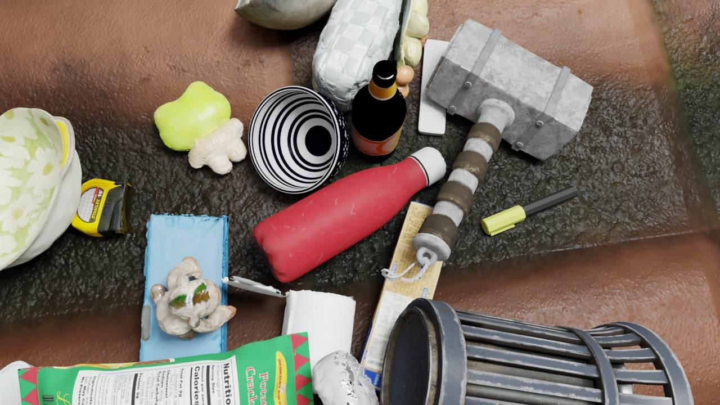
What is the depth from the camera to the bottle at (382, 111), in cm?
56.1
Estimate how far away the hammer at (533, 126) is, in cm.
56.4
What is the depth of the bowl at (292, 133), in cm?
60.5
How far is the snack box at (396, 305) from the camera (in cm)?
57.6
